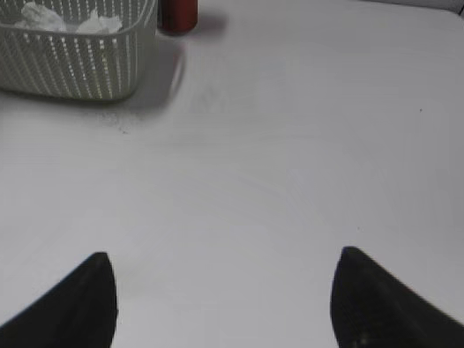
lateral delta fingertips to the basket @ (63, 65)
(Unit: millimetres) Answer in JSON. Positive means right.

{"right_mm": -143}

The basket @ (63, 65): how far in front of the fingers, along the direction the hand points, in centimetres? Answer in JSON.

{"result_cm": 31.7}

